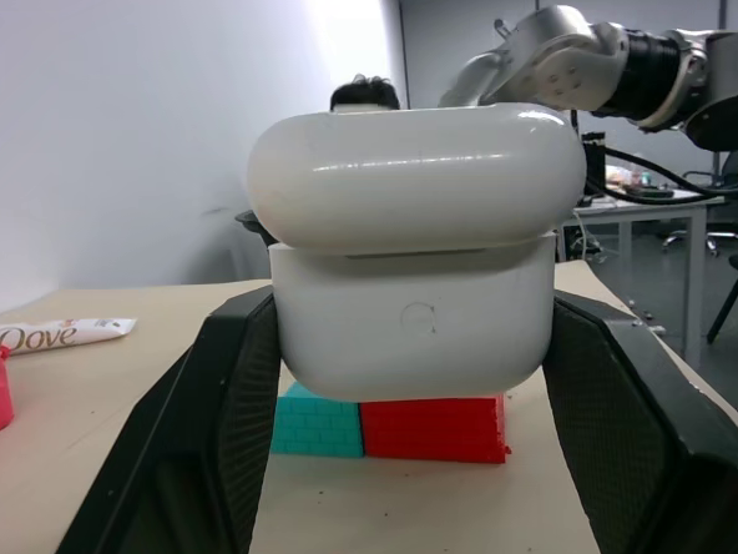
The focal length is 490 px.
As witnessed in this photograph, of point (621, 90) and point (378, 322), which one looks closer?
point (378, 322)

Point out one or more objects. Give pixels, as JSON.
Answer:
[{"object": "desk", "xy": [662, 212]}]

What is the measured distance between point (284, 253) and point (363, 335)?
2.0 centimetres

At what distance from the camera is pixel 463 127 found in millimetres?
74

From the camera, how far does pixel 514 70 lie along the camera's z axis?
324mm

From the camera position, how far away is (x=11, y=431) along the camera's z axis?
36.8cm

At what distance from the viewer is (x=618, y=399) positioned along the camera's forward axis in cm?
6.7

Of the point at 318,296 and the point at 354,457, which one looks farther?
the point at 354,457

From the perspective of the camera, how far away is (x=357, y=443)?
0.274 metres

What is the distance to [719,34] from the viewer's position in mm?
303

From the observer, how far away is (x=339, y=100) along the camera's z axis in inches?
45.44

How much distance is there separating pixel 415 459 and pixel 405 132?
23.7 centimetres

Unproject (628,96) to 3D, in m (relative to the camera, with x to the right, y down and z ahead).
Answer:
(0.175, -0.122, 0.322)

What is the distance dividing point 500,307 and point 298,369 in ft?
0.122

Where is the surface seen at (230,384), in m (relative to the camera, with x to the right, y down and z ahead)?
(-0.019, 0.015, 0.066)

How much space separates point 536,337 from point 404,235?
0.031m

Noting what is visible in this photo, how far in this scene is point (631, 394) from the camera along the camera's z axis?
0.209ft
